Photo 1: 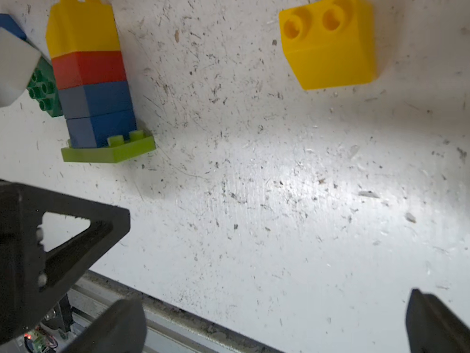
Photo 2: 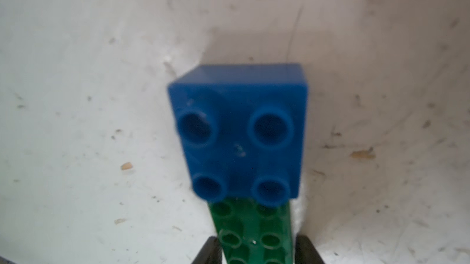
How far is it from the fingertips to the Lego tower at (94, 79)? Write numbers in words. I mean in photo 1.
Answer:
Eighteen centimetres
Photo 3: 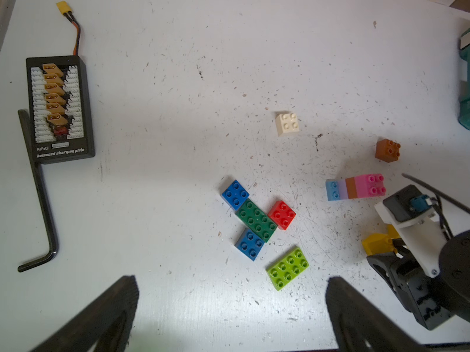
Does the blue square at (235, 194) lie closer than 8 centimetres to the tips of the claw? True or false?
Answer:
False
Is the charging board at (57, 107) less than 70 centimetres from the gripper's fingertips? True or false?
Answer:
True
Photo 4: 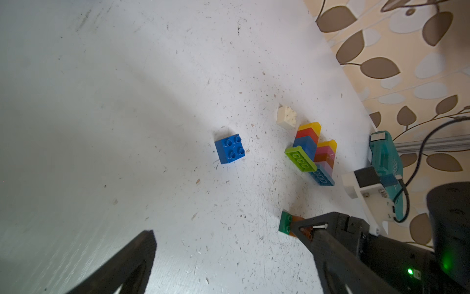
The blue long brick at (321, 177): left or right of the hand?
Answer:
Right
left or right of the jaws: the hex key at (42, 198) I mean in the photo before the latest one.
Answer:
Left
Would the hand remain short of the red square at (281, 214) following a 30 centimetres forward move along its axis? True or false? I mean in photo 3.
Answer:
False
